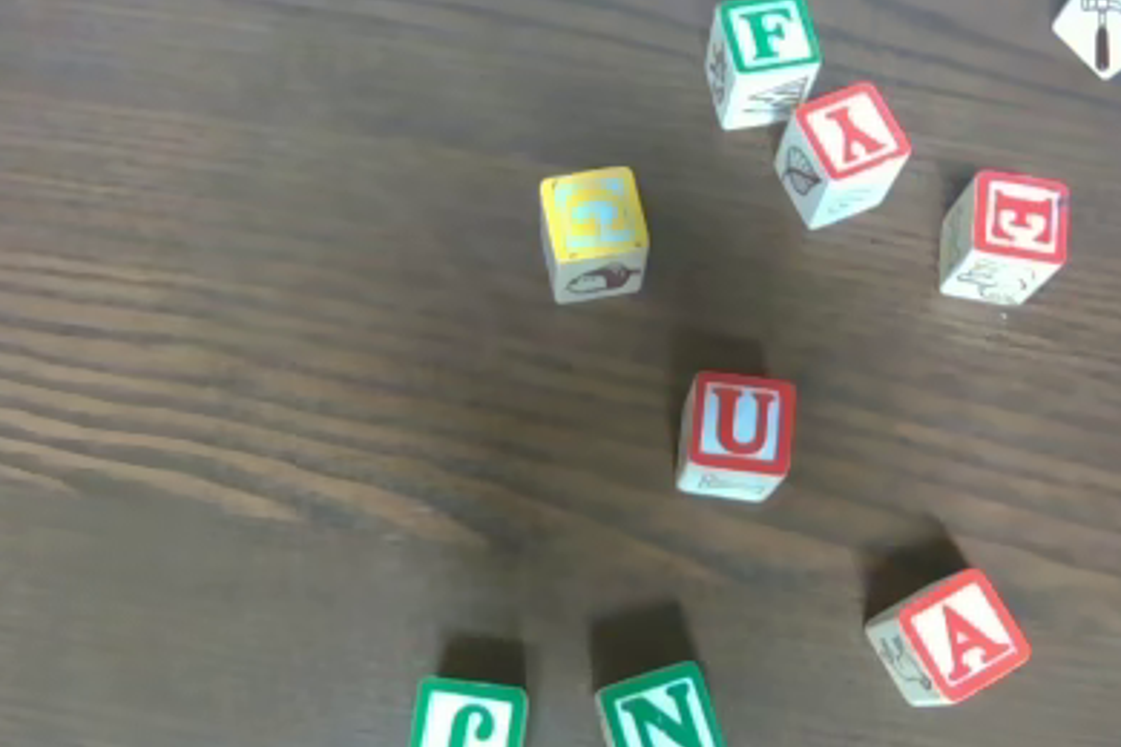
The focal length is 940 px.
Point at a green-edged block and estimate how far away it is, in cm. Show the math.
Location: (659, 716)
Edge pixels: (610, 743), (711, 710)
Size in pixels = √((711 − 610)² + (743 − 710)²) = 106 px
Real size ≈ 2.9 cm
Distance from the camera = focal length × real size / size in pixels = 940 × 2.9 / 106 = 25.7 cm
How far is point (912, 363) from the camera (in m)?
0.318
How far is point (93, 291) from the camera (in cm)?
31.8
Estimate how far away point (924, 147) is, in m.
0.338
